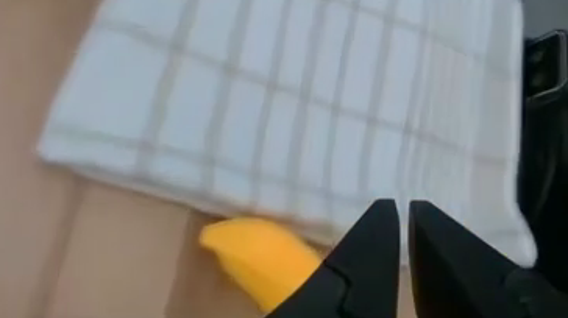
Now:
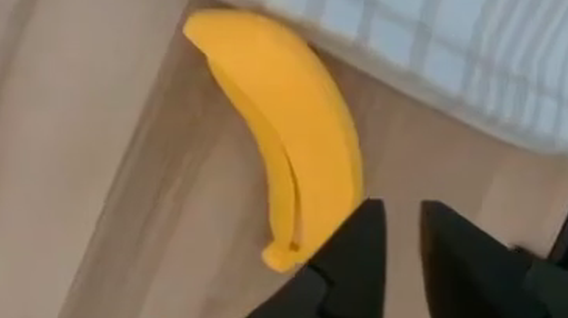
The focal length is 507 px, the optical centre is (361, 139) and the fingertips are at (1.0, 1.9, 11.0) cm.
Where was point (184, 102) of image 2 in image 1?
[196, 295]
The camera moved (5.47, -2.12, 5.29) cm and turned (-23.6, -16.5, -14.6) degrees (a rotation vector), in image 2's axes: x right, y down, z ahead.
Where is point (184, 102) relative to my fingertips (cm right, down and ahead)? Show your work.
Same point in image 1: (196, 295)
Lens distortion: small
Without the rotation = (196, 295) rotated by (23.6, 16.5, 14.6) degrees = (345, 55)
Disparity in x = 345 - 184 = 161 px
Pixels from centre = 345 - 361 = -16 px
Depth = (focal length * move right - pixels from centre * move ahead) / disparity = (507 * 5.47 - (-16) * 5.29) / 161 = (2773.29 - (-84.64)) / 161 = 2857.93 / 161 = 17.8 cm
Right of the camera = (x - centre x) * depth / focal length = (184 - 361) * 17.8 / 507 = -6.2 cm
Down from the camera = (y - centre y) * depth / focal length = (102 - 139) * 17.8 / 507 = -1.3 cm
From the fingertips = (right, down, depth) - fingertips = (-6.2, -1.3, 17.8) - (1.0, 1.9, 11.0) = (-7.2, -3.2, 6.8) cm
Between the fingers? no
